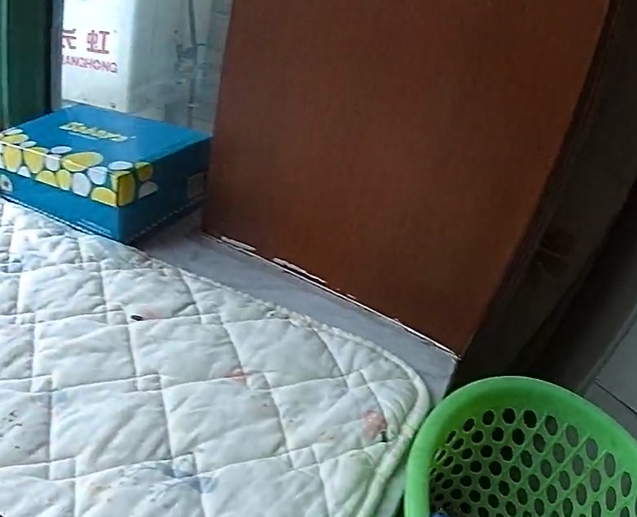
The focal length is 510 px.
When you look at this picture and think about how far things are from the camera, which would you say is nearer, the spot at pixel (x=536, y=313) or the spot at pixel (x=538, y=33)?
spot at pixel (x=538, y=33)

The spot at pixel (x=536, y=313) is how far from the spot at pixel (x=538, y=33), in cm? Round it. Just the number.
51

How far is the spot at pixel (x=419, y=336) from me, looking through this camera, in cm? Round it. Just the number.
47

How far into the scene is the spot at pixel (x=71, y=478), counting from the camera, in cm? Round it. Just the number.
26

Need to know the nearer one: the spot at pixel (x=166, y=322) or the spot at pixel (x=456, y=409).
spot at pixel (x=456, y=409)

Distance of the spot at pixel (x=166, y=322) relative to the spot at pixel (x=57, y=514), in cm? Round it. Just the number.
19

